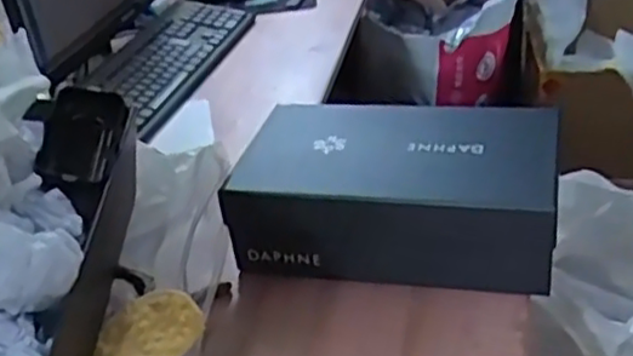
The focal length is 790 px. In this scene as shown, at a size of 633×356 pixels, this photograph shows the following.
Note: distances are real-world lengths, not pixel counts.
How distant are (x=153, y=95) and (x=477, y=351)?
606mm

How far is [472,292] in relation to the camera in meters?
0.70

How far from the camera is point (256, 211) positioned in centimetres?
71.1

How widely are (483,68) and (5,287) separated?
1385 millimetres

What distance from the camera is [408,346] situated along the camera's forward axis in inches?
25.54

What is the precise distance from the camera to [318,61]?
4.151 feet

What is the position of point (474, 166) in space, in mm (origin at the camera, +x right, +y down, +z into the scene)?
(147, -11, 737)

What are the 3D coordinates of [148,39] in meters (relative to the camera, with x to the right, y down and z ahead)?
(-0.255, -0.211, 1.194)

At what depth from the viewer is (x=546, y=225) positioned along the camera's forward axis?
25.29 inches

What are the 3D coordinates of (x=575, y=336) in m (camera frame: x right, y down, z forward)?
(0.269, 0.165, 0.826)

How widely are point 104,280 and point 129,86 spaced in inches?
21.04

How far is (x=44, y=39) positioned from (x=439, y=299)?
25.19 inches

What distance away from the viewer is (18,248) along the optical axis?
0.43 meters

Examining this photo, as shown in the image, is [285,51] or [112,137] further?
[285,51]

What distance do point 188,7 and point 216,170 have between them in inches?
25.65

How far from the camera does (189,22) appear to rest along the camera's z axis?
1.26m

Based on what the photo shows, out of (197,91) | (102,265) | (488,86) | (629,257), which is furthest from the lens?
(488,86)

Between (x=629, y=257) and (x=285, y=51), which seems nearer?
(x=629, y=257)

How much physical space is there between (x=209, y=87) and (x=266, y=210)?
1.476 ft

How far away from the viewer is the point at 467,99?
1.77 meters

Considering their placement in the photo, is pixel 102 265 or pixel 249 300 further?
pixel 249 300

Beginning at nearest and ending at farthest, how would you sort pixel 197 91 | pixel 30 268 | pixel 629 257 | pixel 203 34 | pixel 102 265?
1. pixel 30 268
2. pixel 102 265
3. pixel 629 257
4. pixel 197 91
5. pixel 203 34

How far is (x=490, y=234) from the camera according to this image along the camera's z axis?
649 mm
